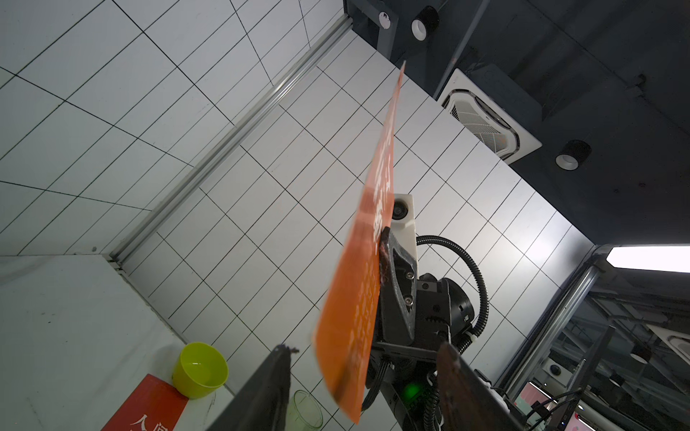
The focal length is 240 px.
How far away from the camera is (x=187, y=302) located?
0.675m

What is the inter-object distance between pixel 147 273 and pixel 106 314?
7.91 inches

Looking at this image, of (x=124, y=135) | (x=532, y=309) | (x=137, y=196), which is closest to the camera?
(x=124, y=135)

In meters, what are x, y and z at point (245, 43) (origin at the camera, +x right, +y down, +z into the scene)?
(-0.262, -0.385, 0.573)

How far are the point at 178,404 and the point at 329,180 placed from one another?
22.74 inches

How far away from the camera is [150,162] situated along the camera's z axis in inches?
22.84

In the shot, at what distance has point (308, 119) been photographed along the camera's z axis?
753 mm

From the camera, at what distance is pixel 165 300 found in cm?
67.4

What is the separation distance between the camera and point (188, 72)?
0.512 meters

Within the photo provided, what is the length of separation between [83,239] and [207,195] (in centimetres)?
27.3

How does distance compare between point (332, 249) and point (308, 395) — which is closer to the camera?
point (308, 395)

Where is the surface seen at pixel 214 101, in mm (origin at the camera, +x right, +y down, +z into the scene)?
(-357, -272, 610)

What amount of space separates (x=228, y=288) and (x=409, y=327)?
656mm

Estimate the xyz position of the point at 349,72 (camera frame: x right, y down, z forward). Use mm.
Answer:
(-21, -434, 778)

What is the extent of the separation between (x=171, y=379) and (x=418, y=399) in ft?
1.710

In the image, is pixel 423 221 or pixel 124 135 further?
pixel 423 221

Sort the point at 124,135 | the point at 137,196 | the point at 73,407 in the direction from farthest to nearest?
the point at 137,196, the point at 124,135, the point at 73,407

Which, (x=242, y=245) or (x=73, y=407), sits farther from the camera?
(x=242, y=245)

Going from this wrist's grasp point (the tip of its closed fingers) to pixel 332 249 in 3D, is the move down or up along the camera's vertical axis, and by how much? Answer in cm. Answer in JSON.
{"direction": "down", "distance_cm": 4.1}

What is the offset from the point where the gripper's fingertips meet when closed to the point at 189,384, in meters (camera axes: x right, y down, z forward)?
(-0.329, 0.262, 0.382)

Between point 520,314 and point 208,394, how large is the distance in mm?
802

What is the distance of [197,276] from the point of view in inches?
26.96

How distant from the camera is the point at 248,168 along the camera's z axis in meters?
0.728

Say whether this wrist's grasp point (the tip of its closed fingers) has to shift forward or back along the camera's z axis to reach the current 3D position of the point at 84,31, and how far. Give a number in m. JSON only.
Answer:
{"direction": "forward", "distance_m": 0.260}

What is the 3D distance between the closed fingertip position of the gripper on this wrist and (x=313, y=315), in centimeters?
63.2

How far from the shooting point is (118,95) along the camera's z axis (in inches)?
17.31

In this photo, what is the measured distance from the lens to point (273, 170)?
73.0 centimetres
